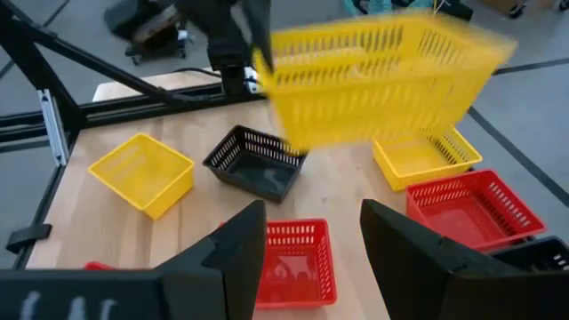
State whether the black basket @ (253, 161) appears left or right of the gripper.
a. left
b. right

a.

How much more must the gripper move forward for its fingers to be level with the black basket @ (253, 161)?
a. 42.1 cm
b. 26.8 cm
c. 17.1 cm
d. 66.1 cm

a.

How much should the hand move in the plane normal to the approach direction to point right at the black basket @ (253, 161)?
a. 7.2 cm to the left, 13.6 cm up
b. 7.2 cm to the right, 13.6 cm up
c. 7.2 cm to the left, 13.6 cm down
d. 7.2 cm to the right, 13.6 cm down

c.

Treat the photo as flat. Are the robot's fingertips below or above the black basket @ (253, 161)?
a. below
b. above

a.

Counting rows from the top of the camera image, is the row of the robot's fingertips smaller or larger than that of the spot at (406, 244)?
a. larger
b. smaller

b.

